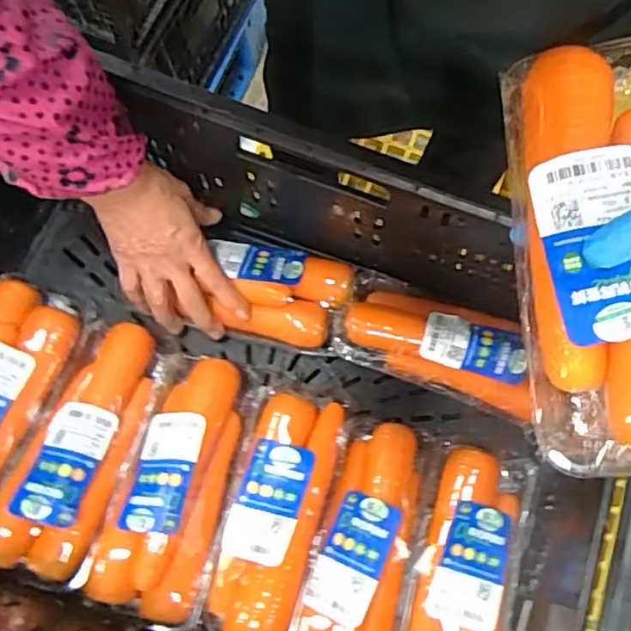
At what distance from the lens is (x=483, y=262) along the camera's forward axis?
1.710ft

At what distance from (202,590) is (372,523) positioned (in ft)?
0.51

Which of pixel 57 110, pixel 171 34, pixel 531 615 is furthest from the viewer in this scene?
pixel 171 34

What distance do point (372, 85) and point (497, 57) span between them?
0.462 feet

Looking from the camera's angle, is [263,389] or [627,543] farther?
[263,389]

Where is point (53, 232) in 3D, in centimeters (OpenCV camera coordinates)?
(-26.9, -8.7, 70.9)

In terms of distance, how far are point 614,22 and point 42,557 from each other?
670 millimetres

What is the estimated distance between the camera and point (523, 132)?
0.34 meters

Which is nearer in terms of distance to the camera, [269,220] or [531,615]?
[531,615]

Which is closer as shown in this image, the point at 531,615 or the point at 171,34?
the point at 531,615

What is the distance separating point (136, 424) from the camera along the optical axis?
0.61 meters

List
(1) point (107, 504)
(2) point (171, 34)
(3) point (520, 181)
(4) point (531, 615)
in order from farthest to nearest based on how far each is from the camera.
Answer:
1. (2) point (171, 34)
2. (1) point (107, 504)
3. (4) point (531, 615)
4. (3) point (520, 181)

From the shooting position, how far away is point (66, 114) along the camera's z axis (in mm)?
443

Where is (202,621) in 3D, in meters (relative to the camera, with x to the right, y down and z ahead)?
(-0.092, 0.258, 0.555)

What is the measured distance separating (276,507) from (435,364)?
7.59 inches

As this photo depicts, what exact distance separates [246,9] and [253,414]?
103.5cm

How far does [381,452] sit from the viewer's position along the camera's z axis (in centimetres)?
57.6

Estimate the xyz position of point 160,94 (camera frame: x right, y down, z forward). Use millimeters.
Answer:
(-111, -164, 488)

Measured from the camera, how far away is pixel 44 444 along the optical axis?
1.914 feet

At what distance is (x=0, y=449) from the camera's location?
602 mm

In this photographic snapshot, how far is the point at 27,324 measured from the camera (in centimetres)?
62.2

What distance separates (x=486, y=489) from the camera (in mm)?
555

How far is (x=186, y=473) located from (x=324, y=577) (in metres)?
0.15
